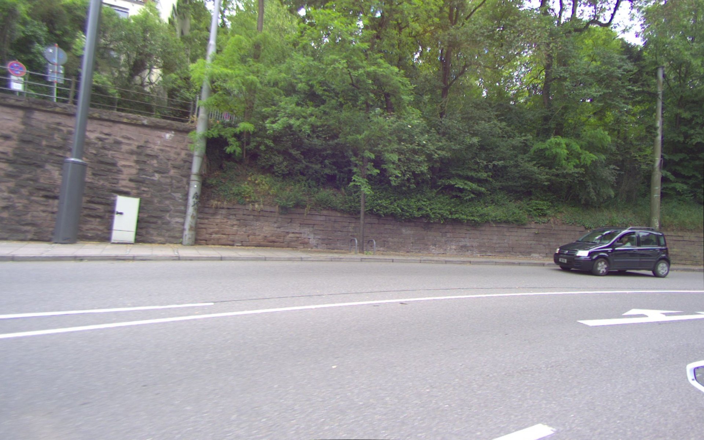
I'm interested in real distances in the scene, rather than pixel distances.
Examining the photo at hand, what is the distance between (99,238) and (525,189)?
18.7 meters

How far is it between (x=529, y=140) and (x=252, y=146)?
44.4 ft

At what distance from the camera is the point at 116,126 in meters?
11.7

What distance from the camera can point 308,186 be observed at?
593 inches

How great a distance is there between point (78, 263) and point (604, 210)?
69.7 feet

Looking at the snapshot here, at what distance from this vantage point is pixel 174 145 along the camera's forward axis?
12463 millimetres

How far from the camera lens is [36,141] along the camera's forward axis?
34.6ft

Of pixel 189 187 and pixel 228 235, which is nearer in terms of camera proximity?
pixel 189 187

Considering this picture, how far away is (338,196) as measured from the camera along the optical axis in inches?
589

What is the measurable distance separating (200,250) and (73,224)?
397cm

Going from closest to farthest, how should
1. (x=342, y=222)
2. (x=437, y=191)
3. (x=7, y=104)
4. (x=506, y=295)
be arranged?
(x=506, y=295) → (x=7, y=104) → (x=342, y=222) → (x=437, y=191)

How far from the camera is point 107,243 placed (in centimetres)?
1011

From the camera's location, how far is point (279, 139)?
14441 mm

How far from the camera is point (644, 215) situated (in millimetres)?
18195

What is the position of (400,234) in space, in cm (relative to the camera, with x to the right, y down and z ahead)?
(200, 51, 1579)

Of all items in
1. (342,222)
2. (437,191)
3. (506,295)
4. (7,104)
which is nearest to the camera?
(506,295)

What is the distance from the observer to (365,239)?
15.3 meters

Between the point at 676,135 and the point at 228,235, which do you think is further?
the point at 676,135

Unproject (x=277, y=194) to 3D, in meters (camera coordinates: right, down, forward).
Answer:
(-2.99, -1.04, 14.03)

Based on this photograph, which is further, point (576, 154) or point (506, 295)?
point (576, 154)

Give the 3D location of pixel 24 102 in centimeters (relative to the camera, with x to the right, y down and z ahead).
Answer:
(-957, -334, 1048)

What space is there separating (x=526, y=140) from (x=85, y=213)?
1876cm

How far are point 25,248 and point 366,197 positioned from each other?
10.8 meters
